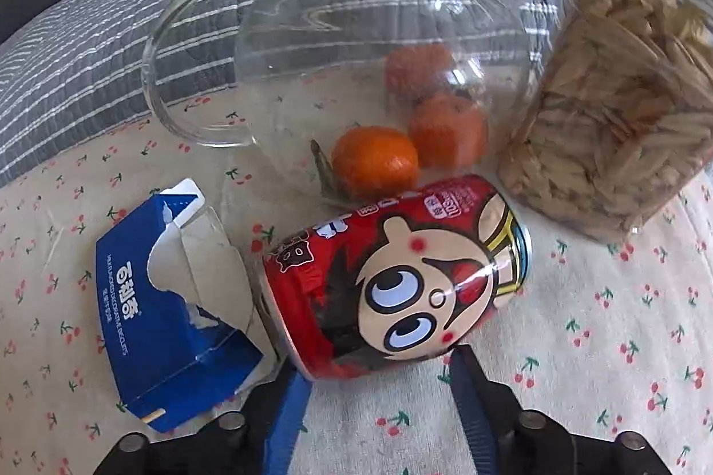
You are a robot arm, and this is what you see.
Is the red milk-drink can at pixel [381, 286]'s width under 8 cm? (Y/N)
Y
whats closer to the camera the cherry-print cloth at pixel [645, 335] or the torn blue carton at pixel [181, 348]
The torn blue carton
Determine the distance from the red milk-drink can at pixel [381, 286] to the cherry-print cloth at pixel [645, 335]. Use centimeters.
14.4 cm
